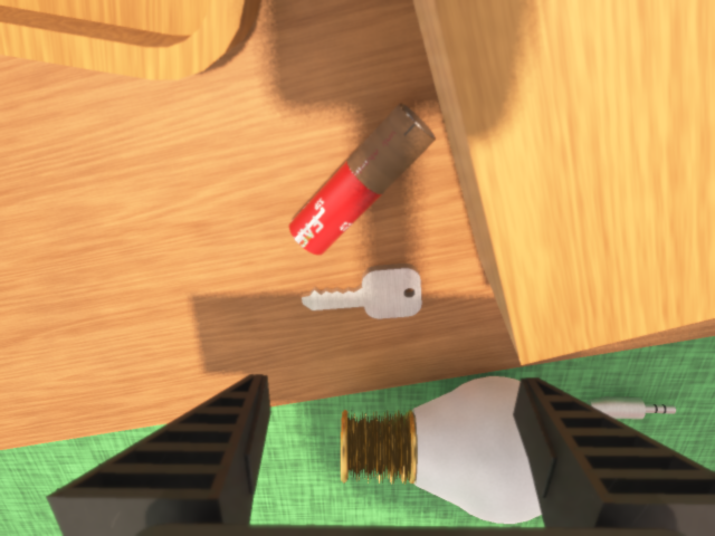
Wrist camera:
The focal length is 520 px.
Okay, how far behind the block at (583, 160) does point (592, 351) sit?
My estimate is 9.5 centimeters.
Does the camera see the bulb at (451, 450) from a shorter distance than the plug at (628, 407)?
Yes
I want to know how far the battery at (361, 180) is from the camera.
I'd estimate 14.8 centimeters.
